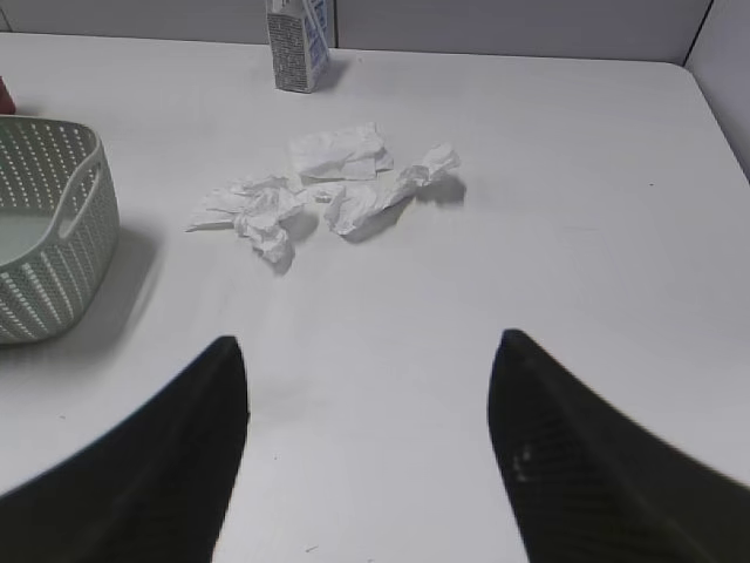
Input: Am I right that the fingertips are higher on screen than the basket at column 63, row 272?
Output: No
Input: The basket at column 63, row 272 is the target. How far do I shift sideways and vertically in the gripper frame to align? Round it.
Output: Left by 19cm, down by 9cm
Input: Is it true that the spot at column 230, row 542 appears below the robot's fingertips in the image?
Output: Yes
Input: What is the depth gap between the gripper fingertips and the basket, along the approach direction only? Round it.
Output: 24cm
